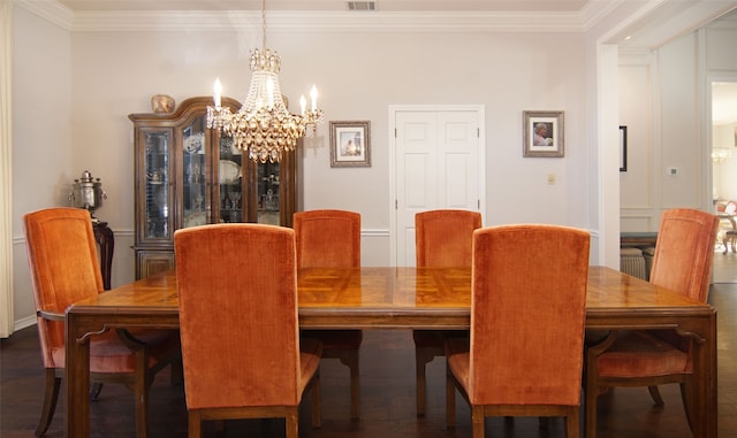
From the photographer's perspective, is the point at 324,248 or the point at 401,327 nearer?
the point at 401,327

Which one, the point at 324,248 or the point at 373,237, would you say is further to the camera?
the point at 373,237

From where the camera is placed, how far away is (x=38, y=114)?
3.80 m

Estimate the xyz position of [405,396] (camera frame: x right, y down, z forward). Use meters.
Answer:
(0.20, 0.95, 2.32)

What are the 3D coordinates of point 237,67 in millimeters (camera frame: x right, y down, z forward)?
(-1255, -1460, 4145)

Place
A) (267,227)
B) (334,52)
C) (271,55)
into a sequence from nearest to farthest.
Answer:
(267,227) < (271,55) < (334,52)

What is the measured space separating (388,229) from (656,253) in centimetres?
248

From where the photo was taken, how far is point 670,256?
191cm

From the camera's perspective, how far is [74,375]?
5.26ft

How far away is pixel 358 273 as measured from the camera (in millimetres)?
2273

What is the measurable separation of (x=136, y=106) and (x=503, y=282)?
13.4 feet

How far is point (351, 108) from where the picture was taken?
13.6ft

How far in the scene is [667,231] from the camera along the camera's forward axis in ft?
6.40

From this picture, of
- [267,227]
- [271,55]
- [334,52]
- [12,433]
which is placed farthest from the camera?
[334,52]

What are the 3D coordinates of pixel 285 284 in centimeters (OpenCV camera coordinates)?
(-27, 21, 138)

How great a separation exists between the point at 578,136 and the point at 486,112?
93 centimetres

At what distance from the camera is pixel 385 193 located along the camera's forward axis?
4.21 meters

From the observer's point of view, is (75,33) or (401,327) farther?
(75,33)

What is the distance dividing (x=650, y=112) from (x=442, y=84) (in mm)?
2564

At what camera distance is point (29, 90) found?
12.1ft

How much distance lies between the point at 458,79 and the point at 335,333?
300 centimetres

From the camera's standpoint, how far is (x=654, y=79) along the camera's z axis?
4852mm

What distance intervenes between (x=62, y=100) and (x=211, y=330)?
3.86 meters
